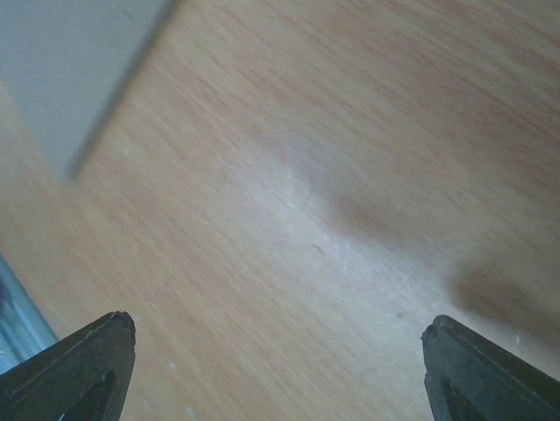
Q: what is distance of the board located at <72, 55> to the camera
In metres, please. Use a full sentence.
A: Looking through the camera, the board located at <72, 55> is about 0.176 metres away.
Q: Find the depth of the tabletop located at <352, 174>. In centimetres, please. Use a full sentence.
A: From the viewpoint of this photo, the tabletop located at <352, 174> is 10.9 centimetres away.
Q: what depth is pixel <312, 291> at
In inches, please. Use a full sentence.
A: Pixel <312, 291> sits 5.1 inches from the camera.
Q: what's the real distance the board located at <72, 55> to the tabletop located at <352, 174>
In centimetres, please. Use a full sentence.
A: A string stretched from the board located at <72, 55> to the tabletop located at <352, 174> would measure 15.8 centimetres.
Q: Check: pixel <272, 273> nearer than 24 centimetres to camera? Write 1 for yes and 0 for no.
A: 1
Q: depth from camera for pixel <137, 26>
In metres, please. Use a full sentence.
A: The distance from the camera to pixel <137, 26> is 0.145 metres.
